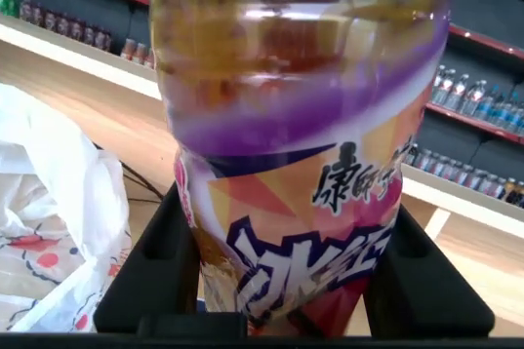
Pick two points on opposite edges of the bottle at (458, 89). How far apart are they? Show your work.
Actual size ≈ 20.7 cm
Edge pixels: (449, 109), (466, 74)
Size in pixels = √((466 - 449)² + (109 - 74)²) = 39 px
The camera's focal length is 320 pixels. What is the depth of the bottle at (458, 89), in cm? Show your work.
Depth = focal length × actual size / size in pixels = 320 × 20.7 / 39 = 169.8 cm
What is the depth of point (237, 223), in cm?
6.9
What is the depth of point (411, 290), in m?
0.069
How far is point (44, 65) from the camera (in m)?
0.489
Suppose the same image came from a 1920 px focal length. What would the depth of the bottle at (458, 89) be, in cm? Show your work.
Depth = focal length × actual size / size in pixels = 1920 × 20.7 / 39 = 1019.1 cm
